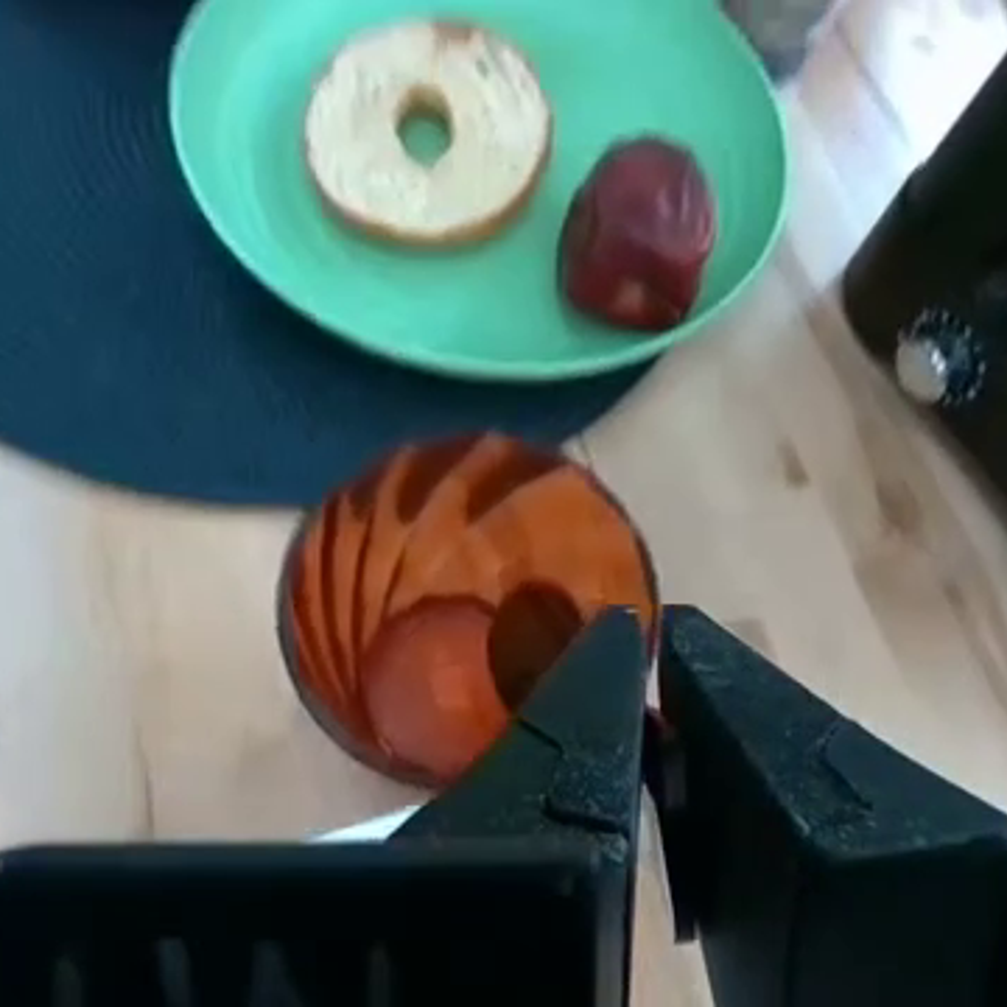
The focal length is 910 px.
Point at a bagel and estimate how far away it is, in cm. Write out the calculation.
Position in the image: (420, 68)
Edge pixels: (306, 132), (549, 132)
Apparent size = 549 - 306 = 243 px
Physical size ~ 9.9 cm
Distance from the camera = focal length * physical size / apparent size = 910 * 9.9 / 243 = 37.1 cm
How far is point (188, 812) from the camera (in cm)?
28.5
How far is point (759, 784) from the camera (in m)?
0.065
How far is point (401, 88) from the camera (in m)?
0.377
